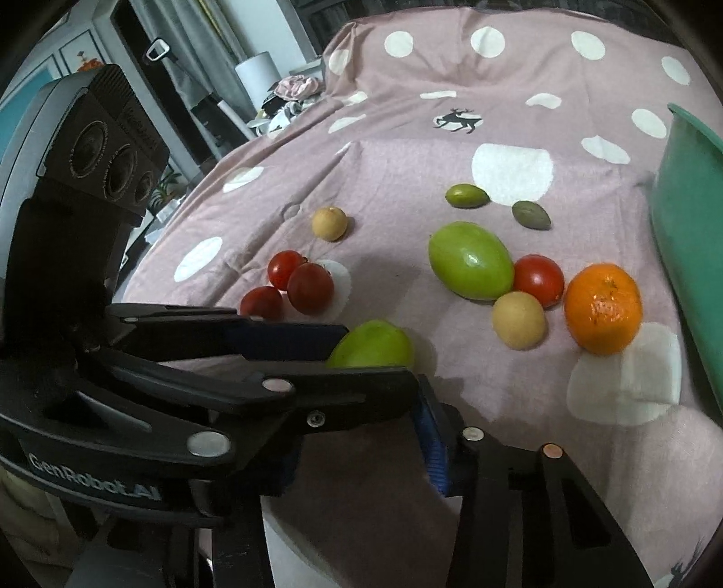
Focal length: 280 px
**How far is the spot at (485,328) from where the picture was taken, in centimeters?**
13.4 cm

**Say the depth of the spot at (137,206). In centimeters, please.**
9.1 cm

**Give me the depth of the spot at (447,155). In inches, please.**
8.2 in

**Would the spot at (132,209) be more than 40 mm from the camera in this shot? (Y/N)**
Y

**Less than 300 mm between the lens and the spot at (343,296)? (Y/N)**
Y

